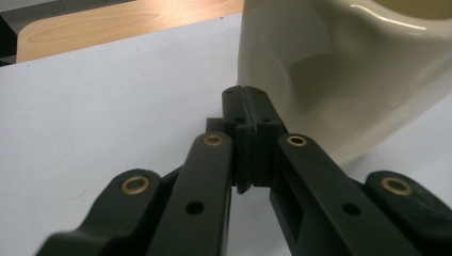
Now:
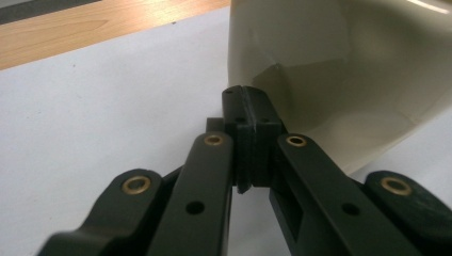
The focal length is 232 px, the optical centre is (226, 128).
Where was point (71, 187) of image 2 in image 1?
[143, 144]
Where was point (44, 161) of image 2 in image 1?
[119, 123]
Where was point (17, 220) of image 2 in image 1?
[102, 165]
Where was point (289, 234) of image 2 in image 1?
on the gripper
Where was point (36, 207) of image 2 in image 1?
[116, 157]
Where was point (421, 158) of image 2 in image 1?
[445, 143]
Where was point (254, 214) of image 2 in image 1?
hidden
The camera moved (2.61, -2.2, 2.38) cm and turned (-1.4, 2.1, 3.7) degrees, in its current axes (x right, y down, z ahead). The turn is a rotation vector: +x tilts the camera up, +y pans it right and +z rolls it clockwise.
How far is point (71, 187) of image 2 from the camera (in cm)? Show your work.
In image 1: (143, 144)
Lens distortion: small
Corrected for the turn = (143, 144) rotated by (1.4, -2.1, -3.7) degrees = (134, 144)
Parallax in x = 134 - 71 = 63 px
Pixels from centre = 134 - 226 = -92 px
Depth = (focal length * move right - pixels from centre * move ahead) / parallax = (232 * 2.61 - (-92) * 2.38) / 63 = (605.52 - (-218.96)) / 63 = 824.48 / 63 = 13.1 cm
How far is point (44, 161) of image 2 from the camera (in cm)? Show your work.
In image 1: (119, 123)
Lens distortion: small
Corrected for the turn = (119, 123) rotated by (1.4, -2.1, -3.7) degrees = (108, 125)
Parallax in x = 108 - 44 = 64 px
Pixels from centre = 108 - 226 = -118 px
Depth = (focal length * move right - pixels from centre * move ahead) / parallax = (232 * 2.61 - (-118) * 2.38) / 64 = (605.52 - (-280.84)) / 64 = 886.36 / 64 = 13.8 cm
